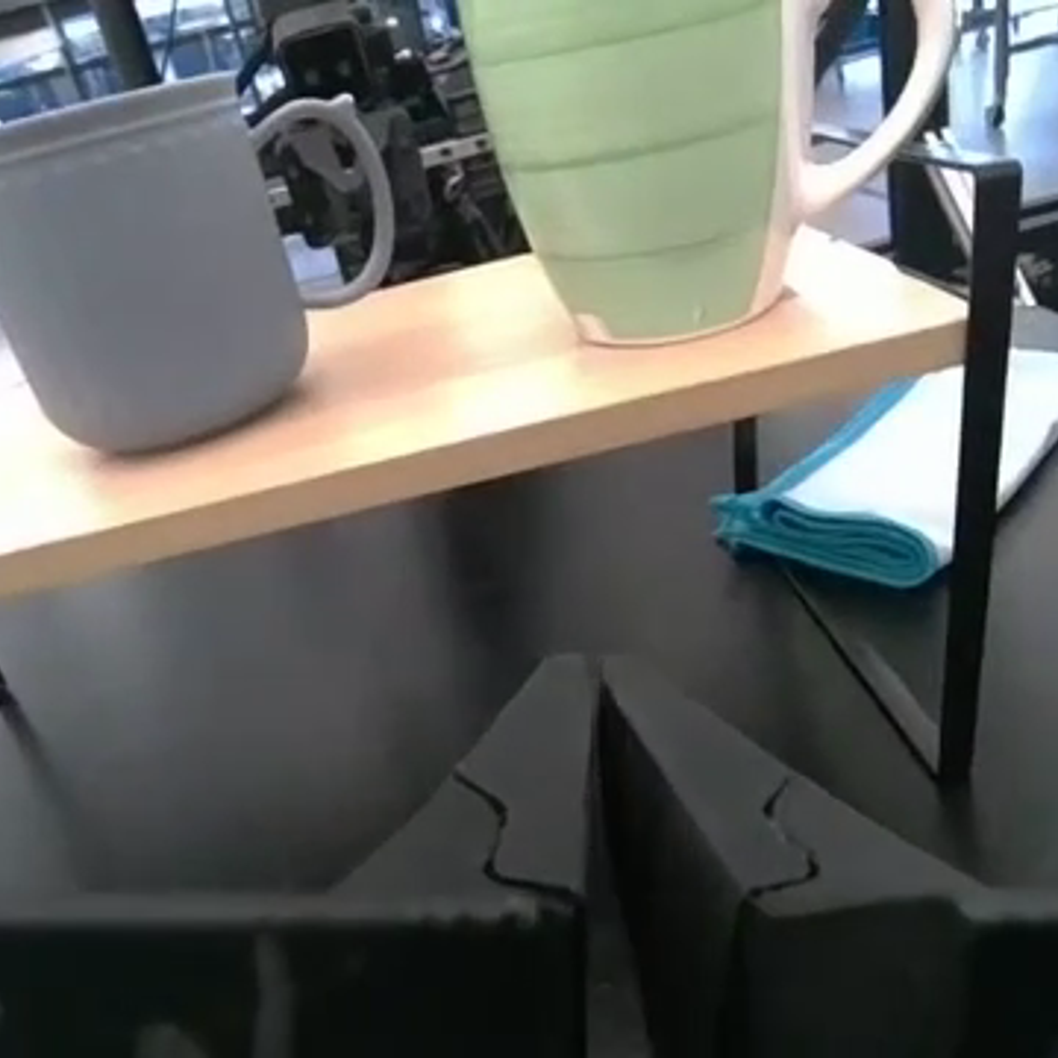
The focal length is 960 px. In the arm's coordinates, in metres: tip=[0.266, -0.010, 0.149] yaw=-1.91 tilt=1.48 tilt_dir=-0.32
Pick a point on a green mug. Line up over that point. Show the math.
Green mug: pixel (648, 92)
Going straight down, the gripper lands: below the image
Offset right in the image: about 0.035 m
Offset up in the image: about 0.148 m
Image right, in the arm's axes = (cos(yaw), sin(yaw)) = (cos(-1.91), sin(-1.91)) = (-0.333, -0.943)
Image up, in the arm's axes = (-sin(yaw), cos(yaw)) = (0.943, -0.333)
Move = offset right * image right + offset up * image up = 0.035 * (-0.333, -0.943) + 0.148 * (0.943, -0.333) = (0.128, -0.082) m
New position = tip + move = (0.266, -0.010) + (0.128, -0.082) = (0.394, -0.092) m
Distance to move = sqrt(0.128^2 + (-0.082)^2) = 0.152 m
Lined up before moving (within 0.02 m)? 0.152 >= 0.02, so no
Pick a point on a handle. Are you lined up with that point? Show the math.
Handle: pixel (830, 177)
Going straight down, the gripper lands: below the image
Offset right in the image: about 0.083 m
Offset up in the image: about 0.178 m
Image right, in the arm's axes = (cos(yaw), sin(yaw)) = (cos(-1.91), sin(-1.91)) = (-0.333, -0.943)
Image up, in the arm's axes = (-sin(yaw), cos(yaw)) = (0.943, -0.333)
Move = offset right * image right + offset up * image up = 0.083 * (-0.333, -0.943) + 0.178 * (0.943, -0.333) = (0.140, -0.138) m
New position = tip + move = (0.266, -0.010) + (0.140, -0.138) = (0.406, -0.148) m
Distance to move = sqrt(0.140^2 + (-0.138)^2) = 0.197 m
Lined up (within 0.02 m)? 0.197 >= 0.02, so no
